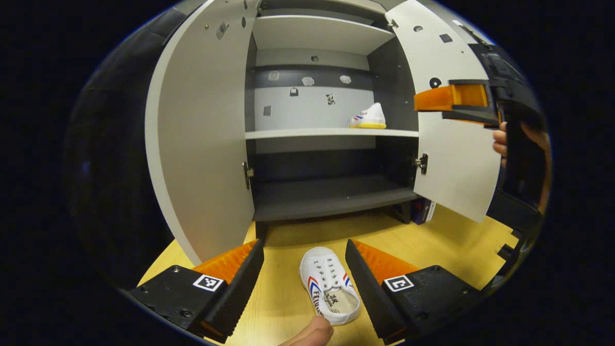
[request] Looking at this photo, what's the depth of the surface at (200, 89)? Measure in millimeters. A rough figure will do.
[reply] ~123 mm.
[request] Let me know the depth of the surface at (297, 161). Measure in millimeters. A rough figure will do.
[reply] ~602 mm.
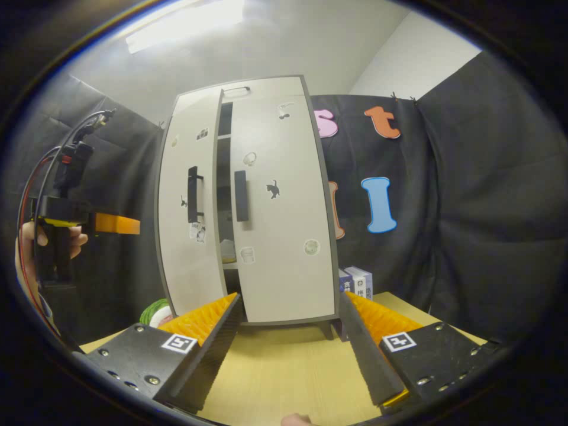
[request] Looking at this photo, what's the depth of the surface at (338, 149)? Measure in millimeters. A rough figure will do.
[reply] ~916 mm.
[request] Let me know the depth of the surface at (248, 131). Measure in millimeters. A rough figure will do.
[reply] ~544 mm.
